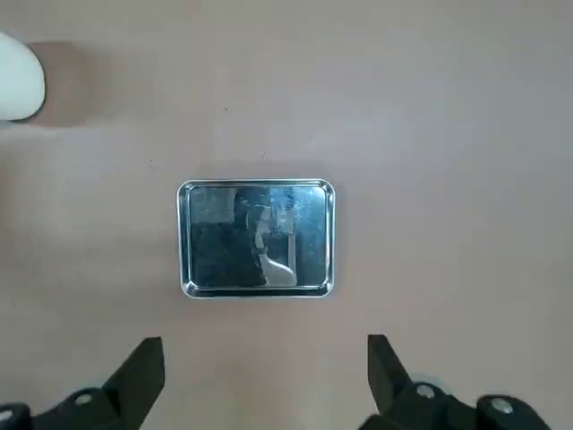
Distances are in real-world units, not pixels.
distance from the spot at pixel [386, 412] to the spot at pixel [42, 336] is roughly 73 centimetres
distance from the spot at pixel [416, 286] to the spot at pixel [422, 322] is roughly 7 centimetres
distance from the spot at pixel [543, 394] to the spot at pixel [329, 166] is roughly 58 centimetres
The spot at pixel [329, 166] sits 60 centimetres from the camera.
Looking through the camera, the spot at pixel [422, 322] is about 62 centimetres away.
